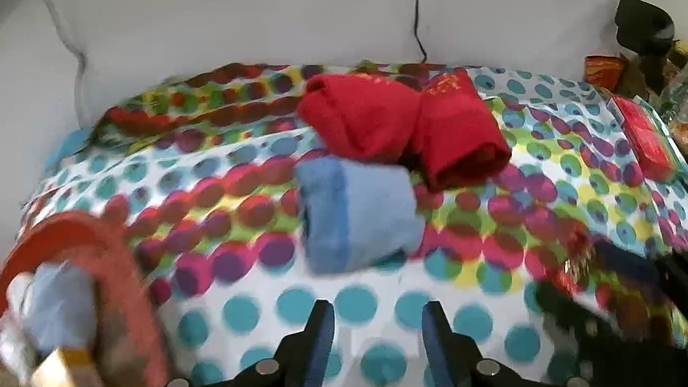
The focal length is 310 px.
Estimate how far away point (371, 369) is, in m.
0.150
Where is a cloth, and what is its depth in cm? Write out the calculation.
Position in the image: (358, 209)
Opposite edges: (303, 219), (415, 201)
Span in pixels = √((415 − 303)² + (219 − 201)²) = 113 px
Physical span ≈ 6.1 cm
Depth = focal length × physical span ÷ span in pixels = 310 × 6.1 ÷ 113 = 16.7 cm
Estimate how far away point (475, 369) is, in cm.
7.5
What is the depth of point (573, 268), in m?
0.158
